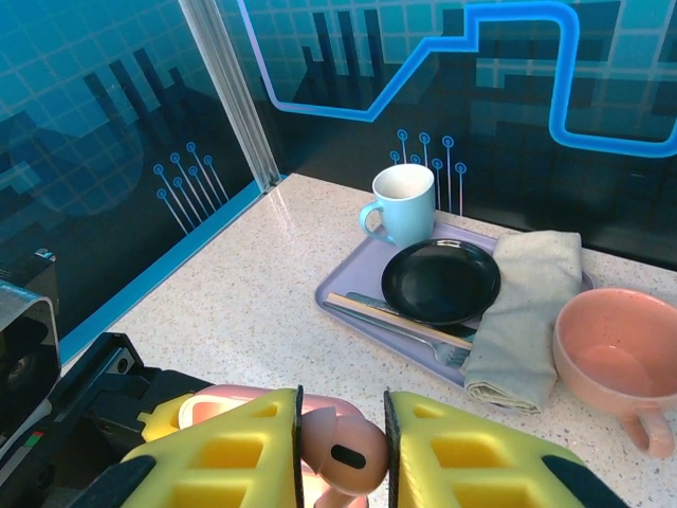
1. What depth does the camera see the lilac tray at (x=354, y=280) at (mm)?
~589 millimeters.
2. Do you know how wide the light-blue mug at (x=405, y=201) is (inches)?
~3.7 inches.
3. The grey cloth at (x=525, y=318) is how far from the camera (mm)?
~452 millimeters.
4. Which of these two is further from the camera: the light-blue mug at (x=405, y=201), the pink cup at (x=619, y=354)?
The light-blue mug.
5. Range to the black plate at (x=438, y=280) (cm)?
~54.3 centimeters.
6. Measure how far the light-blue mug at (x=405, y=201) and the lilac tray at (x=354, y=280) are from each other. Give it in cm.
~13.4 centimeters.
